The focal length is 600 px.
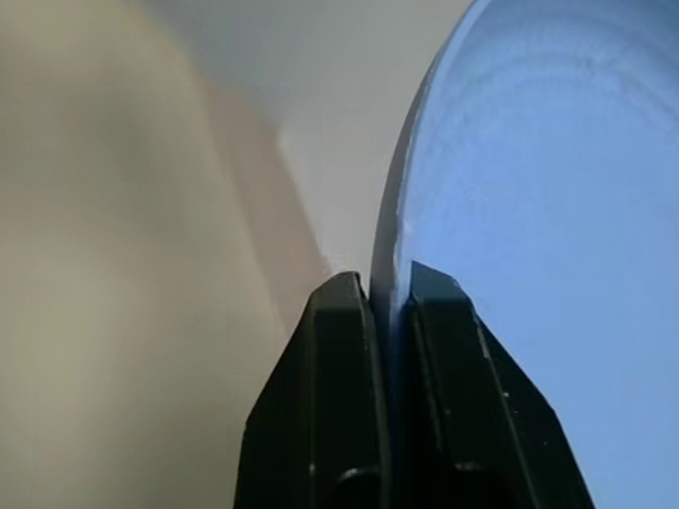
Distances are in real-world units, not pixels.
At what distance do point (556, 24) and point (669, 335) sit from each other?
87 mm

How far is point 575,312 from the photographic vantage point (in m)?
0.143

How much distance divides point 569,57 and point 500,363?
0.113m

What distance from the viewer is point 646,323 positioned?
158mm

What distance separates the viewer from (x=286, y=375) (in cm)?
7.0

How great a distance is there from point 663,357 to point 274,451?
0.133m

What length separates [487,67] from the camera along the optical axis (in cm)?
13.5

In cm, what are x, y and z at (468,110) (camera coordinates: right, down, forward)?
(2.8, -3.1, 13.1)

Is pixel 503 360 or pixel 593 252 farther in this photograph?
pixel 593 252

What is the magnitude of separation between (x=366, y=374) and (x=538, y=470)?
0.067 ft

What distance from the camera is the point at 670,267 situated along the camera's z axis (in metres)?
0.170

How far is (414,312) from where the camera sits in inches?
3.03

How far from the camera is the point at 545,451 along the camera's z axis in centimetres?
6.3

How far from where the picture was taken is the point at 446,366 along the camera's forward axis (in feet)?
0.229

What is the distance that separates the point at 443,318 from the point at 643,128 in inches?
5.10

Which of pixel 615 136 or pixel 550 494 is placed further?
pixel 615 136

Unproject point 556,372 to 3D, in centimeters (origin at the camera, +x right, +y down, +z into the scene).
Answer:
(4.8, 2.6, 13.3)

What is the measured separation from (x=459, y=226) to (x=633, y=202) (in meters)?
0.069

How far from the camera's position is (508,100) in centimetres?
14.2

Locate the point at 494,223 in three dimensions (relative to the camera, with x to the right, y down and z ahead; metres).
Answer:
(0.034, -0.007, 0.134)

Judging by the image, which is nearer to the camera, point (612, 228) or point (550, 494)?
point (550, 494)
